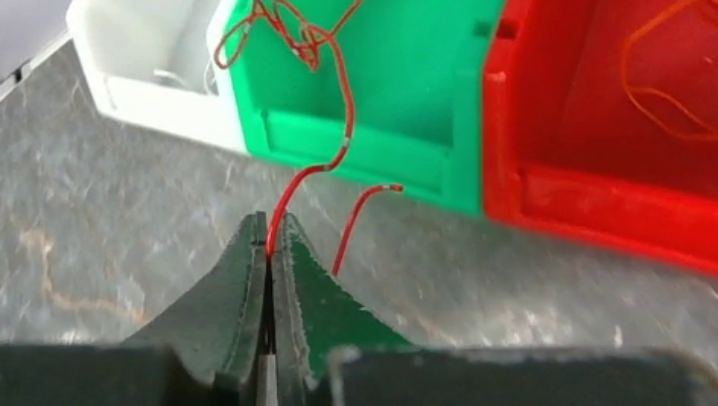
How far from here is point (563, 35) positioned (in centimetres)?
26.9

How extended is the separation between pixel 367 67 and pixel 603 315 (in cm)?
16.2

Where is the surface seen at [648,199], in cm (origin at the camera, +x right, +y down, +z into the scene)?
(9.5, -0.2, 23.2)

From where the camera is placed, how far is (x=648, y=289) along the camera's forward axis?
0.880ft

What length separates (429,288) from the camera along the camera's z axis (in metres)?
0.302

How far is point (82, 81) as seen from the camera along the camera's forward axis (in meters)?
0.442

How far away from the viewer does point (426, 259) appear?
1.004ft

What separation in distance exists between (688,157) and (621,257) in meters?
0.047

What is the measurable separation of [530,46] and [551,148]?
6.1cm

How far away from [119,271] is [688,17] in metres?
0.316

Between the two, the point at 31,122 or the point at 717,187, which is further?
the point at 31,122

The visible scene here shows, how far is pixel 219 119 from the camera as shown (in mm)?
325

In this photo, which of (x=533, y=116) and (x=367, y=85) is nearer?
(x=533, y=116)

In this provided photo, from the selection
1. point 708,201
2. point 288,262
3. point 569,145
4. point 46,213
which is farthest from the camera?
point 46,213

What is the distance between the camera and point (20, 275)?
41.2cm

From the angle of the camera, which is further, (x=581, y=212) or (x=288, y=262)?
(x=581, y=212)

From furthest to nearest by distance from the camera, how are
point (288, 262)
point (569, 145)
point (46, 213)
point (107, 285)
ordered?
1. point (46, 213)
2. point (107, 285)
3. point (569, 145)
4. point (288, 262)

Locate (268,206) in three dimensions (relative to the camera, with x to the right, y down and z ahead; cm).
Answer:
(-4.9, 0.1, 34.9)

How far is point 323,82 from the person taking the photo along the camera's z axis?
0.346 m

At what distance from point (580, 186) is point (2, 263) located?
0.371 meters

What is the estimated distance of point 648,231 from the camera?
0.237 metres

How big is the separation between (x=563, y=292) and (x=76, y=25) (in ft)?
0.924

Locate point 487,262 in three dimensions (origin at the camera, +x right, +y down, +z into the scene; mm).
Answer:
(54, 25, 295)
